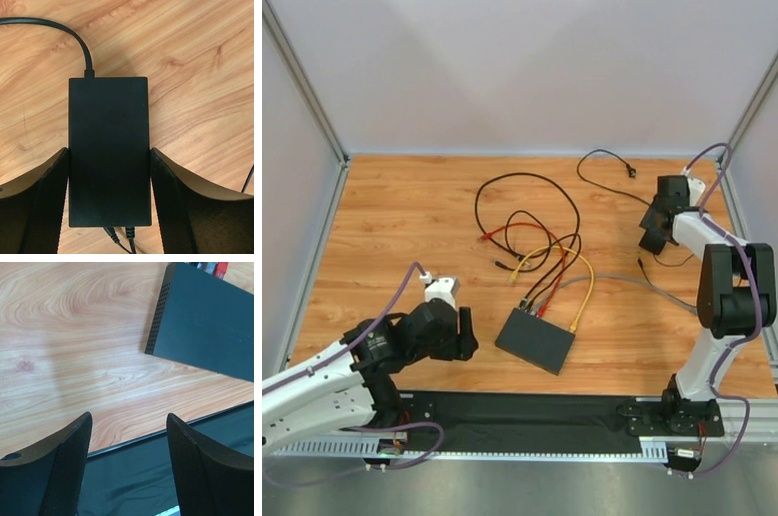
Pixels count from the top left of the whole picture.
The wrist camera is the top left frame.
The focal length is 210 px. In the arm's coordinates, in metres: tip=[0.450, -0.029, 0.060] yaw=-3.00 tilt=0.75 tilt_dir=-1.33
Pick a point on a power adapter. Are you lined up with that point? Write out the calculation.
Power adapter: pixel (109, 121)
Going straight down, the gripper lands at: (110, 154)
Error right in the image: about -0.001 m
Error up in the image: about 0.024 m
Image right, in the arm's axes = (cos(yaw), sin(yaw)) = (cos(-3.00), sin(-3.00)) = (-0.990, -0.141)
Image up, in the arm's axes = (-sin(yaw), cos(yaw)) = (0.141, -0.990)
Move = error right * image right + error up * image up = -0.001 * (-0.990, -0.141) + 0.024 * (0.141, -0.990) = (0.004, -0.024) m
Target = tip + move = (0.450, -0.029) + (0.004, -0.024) = (0.454, -0.053) m
Length of the move = sqrt(0.004^2 + (-0.024)^2) = 0.024 m
Lined up (within 0.02 m)? 0.024 >= 0.02, so no
